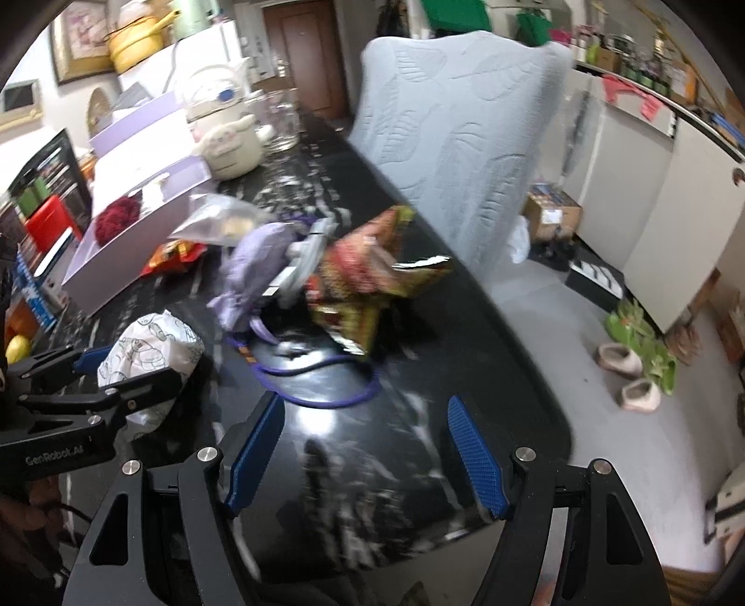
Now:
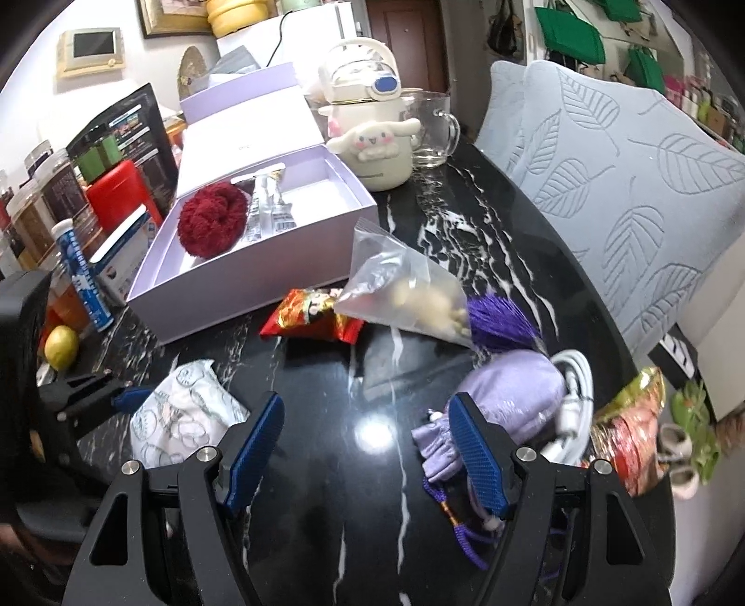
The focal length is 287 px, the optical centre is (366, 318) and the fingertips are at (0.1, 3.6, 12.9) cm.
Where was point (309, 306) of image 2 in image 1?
[166, 249]
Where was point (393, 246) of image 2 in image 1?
[214, 198]
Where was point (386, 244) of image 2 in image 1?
[209, 198]
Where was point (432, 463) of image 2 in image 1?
[224, 317]
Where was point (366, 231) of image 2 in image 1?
[197, 194]
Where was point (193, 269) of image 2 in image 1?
[101, 250]
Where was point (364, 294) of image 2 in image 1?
[190, 227]
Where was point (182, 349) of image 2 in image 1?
[101, 314]
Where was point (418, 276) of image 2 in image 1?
[233, 213]
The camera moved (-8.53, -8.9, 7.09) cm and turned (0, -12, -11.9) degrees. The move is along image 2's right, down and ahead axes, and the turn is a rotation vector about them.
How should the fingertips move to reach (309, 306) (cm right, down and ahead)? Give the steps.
In image 1: (166, 249)
Lens distortion: too large to triangulate
Depth by eye ≈ 17.6 cm
Right of the camera = (x − centre x) × depth / focal length = (309 − 366) × 17.6 / 287 = -3.5 cm
Down from the camera = (y − centre y) × depth / focal length = (306 − 318) × 17.6 / 287 = -0.7 cm
Offset = (right, down, depth) − fingertips = (-3.5, -0.7, 17.6) − (0.1, 3.6, 12.9) = (-3.6, -4.3, 4.7) cm
Between the fingers? no
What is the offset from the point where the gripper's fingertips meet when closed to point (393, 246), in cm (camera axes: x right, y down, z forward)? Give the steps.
In image 1: (214, 198)
Lens distortion: too large to triangulate
Depth by eye ≈ 17.2 cm
Right of the camera = (x − centre x) × depth / focal length = (393 − 366) × 17.2 / 287 = 1.6 cm
Down from the camera = (y − centre y) × depth / focal length = (246 − 318) × 17.2 / 287 = -4.3 cm
Offset = (right, down, depth) − fingertips = (1.6, -4.3, 17.2) − (0.1, 3.6, 12.9) = (1.5, -7.9, 4.3) cm
Between the fingers? no
